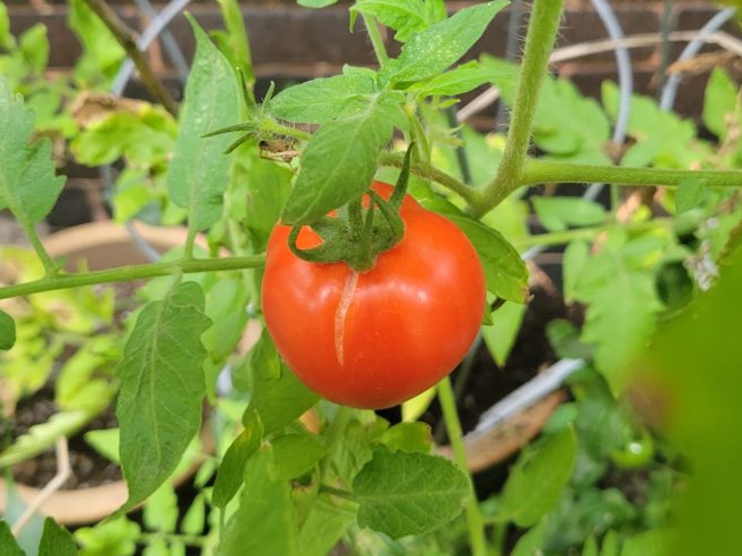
the ripe red tomato how wide
Answer: 5.8 cm wide.
At what distance from the camera does the tomato stem at pixel 469,507 appear?
Answer: It's about 42.2 cm away.
